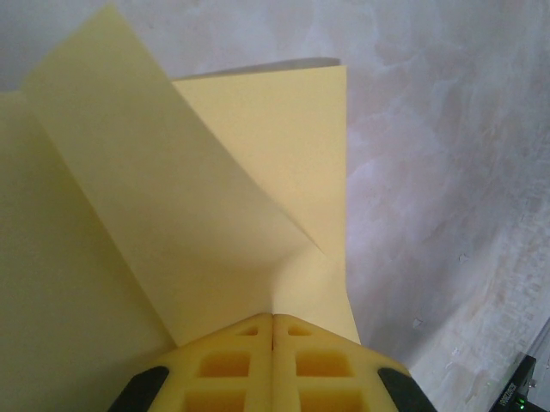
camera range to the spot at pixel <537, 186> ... 11 inches
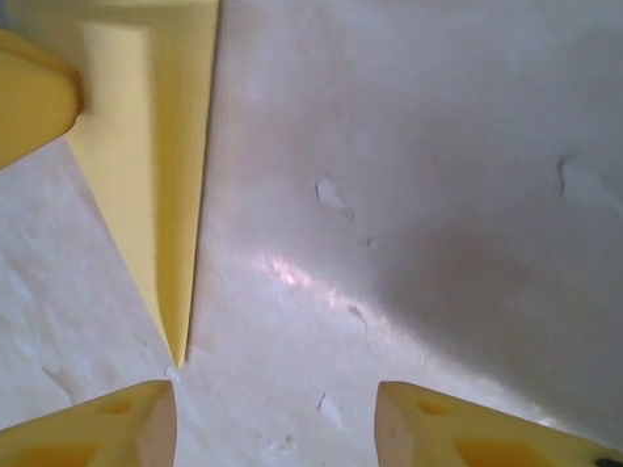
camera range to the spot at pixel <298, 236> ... 5 inches
